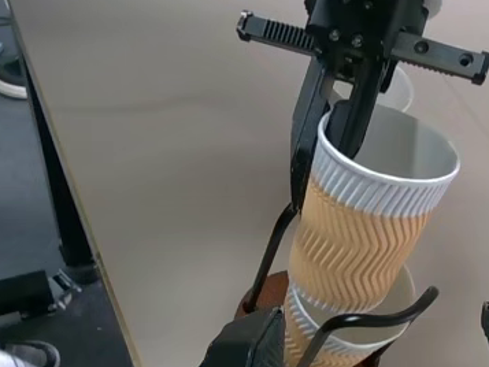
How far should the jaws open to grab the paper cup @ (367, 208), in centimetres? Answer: 5.5 cm
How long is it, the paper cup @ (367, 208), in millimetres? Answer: 103 mm
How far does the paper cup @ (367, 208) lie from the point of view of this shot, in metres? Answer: 0.233 m
